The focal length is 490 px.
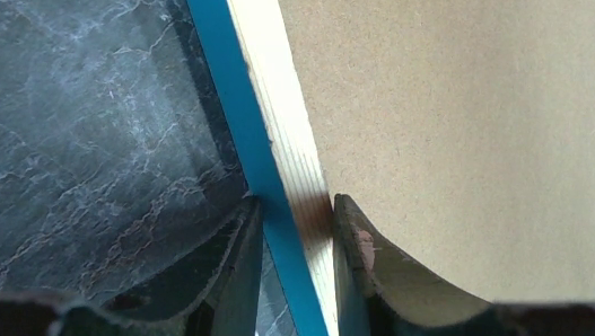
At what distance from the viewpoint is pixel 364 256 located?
0.313 ft

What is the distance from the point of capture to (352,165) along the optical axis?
0.164 metres

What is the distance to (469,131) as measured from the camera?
7.97 inches

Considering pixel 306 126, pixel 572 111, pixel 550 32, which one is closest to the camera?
pixel 306 126

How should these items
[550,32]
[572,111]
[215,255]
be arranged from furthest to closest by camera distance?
1. [572,111]
2. [550,32]
3. [215,255]

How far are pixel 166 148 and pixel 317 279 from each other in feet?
0.201

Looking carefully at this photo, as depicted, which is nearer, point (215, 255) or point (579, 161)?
point (215, 255)

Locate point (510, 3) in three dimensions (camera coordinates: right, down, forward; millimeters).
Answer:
(92, -71, 206)

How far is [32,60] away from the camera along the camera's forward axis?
0.357ft

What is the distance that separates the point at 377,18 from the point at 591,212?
0.715ft

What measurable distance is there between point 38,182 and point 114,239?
2.4 centimetres

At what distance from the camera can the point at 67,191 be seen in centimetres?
11.9

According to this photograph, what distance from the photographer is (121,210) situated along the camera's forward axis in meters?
0.128

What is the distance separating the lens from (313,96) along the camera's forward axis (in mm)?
149

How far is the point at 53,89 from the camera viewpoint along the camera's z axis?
4.44 inches

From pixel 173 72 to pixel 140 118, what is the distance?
0.015 meters

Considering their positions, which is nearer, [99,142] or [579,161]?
[99,142]

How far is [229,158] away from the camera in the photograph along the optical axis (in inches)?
5.72

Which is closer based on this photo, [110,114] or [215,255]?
[215,255]

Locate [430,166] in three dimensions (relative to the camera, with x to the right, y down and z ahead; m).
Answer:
(0.052, -0.001, 0.190)

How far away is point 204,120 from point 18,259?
0.057m

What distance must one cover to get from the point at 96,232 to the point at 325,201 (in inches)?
2.53

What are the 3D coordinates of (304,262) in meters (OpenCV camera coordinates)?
(0.002, 0.028, 0.149)
